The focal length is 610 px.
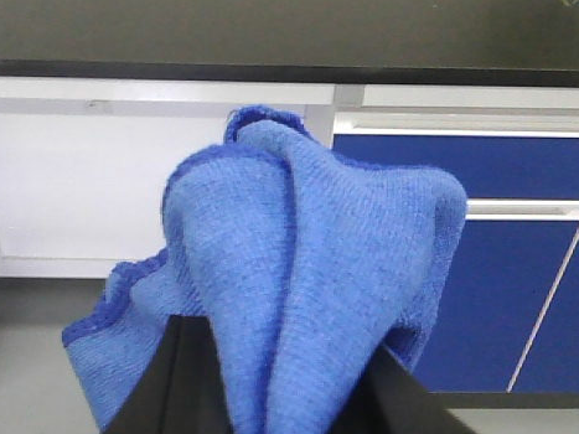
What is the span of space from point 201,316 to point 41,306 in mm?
1458

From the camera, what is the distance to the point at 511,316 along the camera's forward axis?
1.097 meters

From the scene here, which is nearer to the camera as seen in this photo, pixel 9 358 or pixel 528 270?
pixel 528 270

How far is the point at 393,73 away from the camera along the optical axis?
77.1 centimetres

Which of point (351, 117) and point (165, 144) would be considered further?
point (165, 144)

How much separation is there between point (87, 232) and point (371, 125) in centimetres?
82.1

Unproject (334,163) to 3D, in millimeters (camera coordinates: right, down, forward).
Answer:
(9, -11, 119)

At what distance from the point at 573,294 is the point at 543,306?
0.052 m

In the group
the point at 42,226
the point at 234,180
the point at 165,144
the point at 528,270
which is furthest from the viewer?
the point at 42,226

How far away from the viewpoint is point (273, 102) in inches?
31.06

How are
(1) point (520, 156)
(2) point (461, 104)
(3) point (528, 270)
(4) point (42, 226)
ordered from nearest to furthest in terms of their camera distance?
(2) point (461, 104) → (1) point (520, 156) → (3) point (528, 270) → (4) point (42, 226)

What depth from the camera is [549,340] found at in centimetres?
114.6

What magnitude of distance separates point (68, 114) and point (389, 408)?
1.221 meters

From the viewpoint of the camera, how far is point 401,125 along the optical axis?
2.772 ft

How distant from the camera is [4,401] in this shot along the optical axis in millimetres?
1242

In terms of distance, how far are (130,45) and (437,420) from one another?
76.6 cm

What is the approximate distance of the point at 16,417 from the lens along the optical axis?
1.216 meters

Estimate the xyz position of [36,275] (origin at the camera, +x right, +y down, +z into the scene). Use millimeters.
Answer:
(-614, 143, 1474)

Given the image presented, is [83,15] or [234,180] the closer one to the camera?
[234,180]

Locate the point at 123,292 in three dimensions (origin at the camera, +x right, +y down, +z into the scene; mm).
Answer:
(-46, 21, 168)

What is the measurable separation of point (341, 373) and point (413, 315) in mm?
28

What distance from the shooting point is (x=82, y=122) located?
1208 mm

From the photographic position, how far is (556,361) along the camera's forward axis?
1.186 metres
